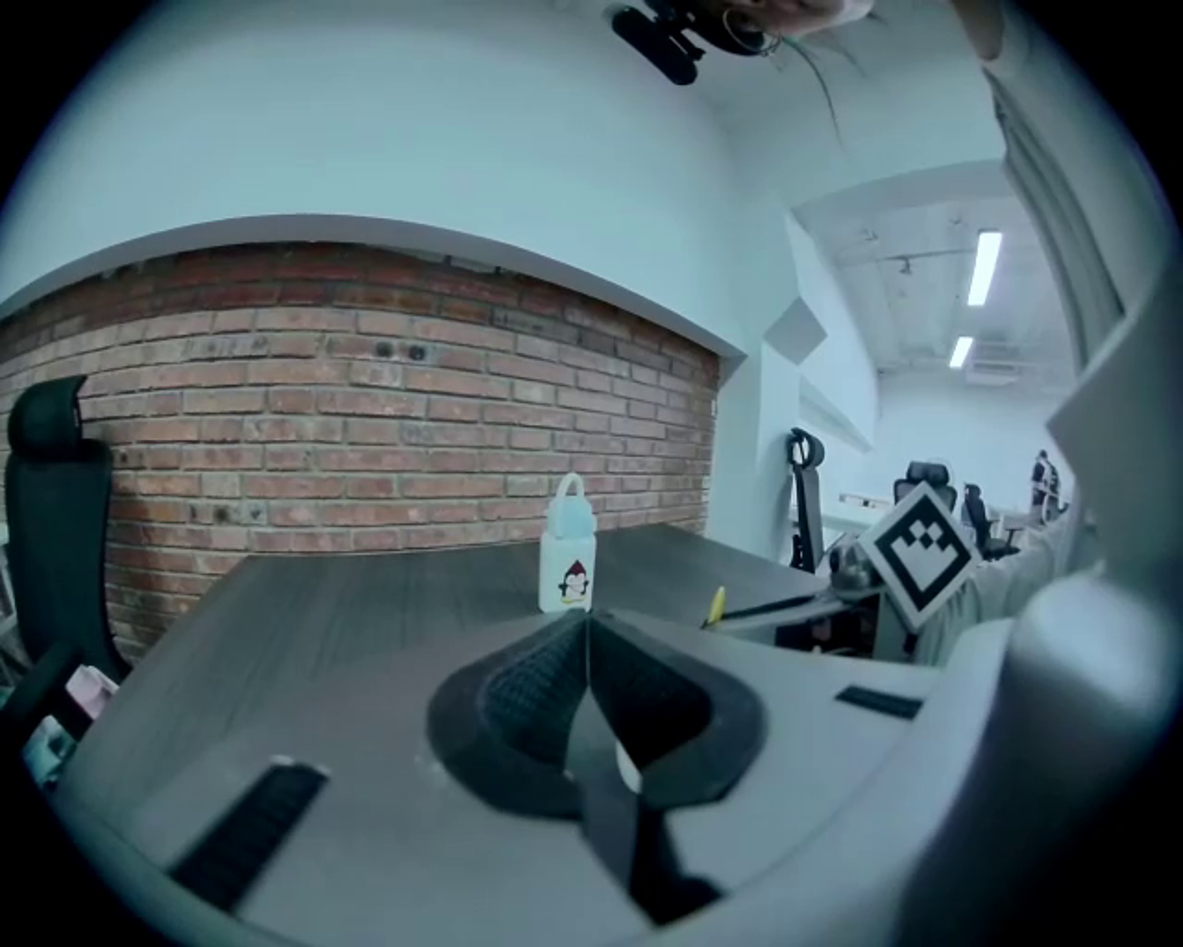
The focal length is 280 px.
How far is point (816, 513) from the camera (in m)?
0.954
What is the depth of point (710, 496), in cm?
111.2
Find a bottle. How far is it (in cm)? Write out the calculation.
Location: (568, 541)
Edge pixels: (542, 542), (596, 544)
Span in the image = √((596 − 542)² + (544 − 542)²) = 54 px
Physical span ≈ 7.7 cm
Distance from the camera = focal length × physical span / span in the image = 280 × 7.7 / 54 = 39.9 cm
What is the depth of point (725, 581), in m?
0.540
